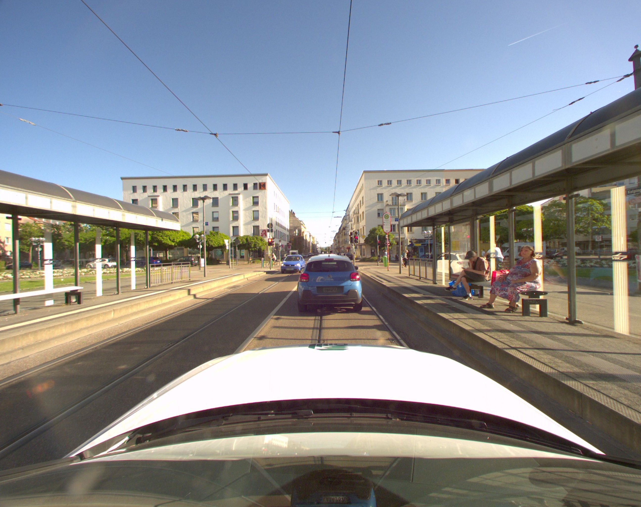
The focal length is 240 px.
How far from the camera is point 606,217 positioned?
11.7 ft

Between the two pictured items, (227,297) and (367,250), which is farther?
(367,250)

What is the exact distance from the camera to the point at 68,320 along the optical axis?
4.66 m

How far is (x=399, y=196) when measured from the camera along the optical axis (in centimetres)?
1402

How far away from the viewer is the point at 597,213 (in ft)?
185

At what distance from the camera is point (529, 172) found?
3.31m

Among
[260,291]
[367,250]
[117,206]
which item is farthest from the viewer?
[367,250]

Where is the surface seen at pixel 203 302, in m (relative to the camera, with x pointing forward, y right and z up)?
(8.00, -4.05, -1.65)

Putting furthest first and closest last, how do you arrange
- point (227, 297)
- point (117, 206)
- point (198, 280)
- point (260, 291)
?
1. point (198, 280)
2. point (260, 291)
3. point (227, 297)
4. point (117, 206)

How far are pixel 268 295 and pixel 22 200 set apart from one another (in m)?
6.30

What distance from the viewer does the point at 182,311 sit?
6.63m

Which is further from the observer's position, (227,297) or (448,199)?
(227,297)

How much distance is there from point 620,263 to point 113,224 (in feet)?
40.2

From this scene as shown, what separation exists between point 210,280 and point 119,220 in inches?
217

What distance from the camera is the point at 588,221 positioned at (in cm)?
5150

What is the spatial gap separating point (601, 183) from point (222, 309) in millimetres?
8174

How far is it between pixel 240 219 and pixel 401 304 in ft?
157

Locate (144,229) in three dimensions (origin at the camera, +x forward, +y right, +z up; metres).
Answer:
(9.37, -7.05, 0.85)

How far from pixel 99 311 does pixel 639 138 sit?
29.1 ft

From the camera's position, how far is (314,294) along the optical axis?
19.5ft

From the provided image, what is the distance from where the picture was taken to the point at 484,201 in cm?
623

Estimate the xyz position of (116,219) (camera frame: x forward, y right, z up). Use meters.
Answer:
(6.55, -5.70, 0.89)

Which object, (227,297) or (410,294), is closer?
(410,294)
